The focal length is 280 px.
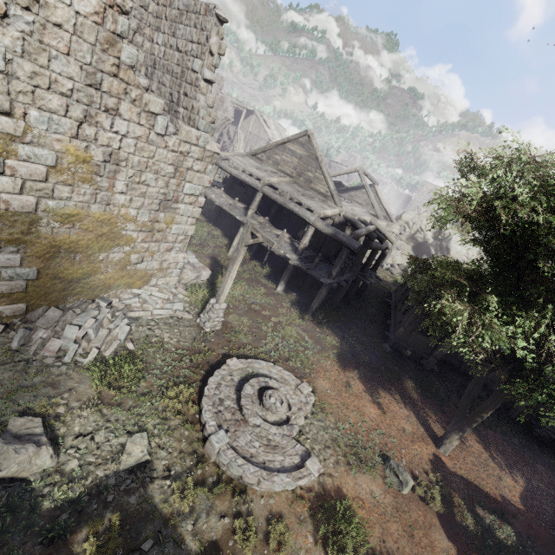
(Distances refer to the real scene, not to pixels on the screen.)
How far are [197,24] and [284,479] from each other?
566 inches

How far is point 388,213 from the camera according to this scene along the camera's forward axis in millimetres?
28078

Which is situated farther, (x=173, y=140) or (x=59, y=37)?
(x=173, y=140)

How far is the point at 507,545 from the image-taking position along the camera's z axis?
810 cm

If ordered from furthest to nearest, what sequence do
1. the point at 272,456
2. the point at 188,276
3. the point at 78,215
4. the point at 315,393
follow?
the point at 188,276, the point at 315,393, the point at 78,215, the point at 272,456

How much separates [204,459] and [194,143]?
9.32 m

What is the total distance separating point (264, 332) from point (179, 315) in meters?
3.80

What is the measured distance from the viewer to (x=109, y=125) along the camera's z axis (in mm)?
7254

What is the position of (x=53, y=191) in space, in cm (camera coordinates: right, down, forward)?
(-582, -224, 720)

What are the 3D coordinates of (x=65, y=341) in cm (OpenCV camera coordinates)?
(-627, 189, 821)

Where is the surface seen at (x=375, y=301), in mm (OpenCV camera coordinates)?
(7604, 1842, 21438)

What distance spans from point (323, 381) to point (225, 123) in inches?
1231

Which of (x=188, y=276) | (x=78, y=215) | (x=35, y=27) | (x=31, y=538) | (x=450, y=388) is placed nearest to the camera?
(x=31, y=538)

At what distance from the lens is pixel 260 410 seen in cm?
825

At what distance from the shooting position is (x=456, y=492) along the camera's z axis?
9.03 metres

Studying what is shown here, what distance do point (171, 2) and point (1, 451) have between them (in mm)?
14572

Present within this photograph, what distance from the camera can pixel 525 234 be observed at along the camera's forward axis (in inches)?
275

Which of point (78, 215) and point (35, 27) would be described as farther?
point (78, 215)

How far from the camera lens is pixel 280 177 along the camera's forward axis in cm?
1812

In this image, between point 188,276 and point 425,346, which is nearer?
point 188,276

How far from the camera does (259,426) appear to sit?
759 cm

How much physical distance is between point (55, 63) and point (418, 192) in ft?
255

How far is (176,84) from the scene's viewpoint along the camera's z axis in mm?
10562
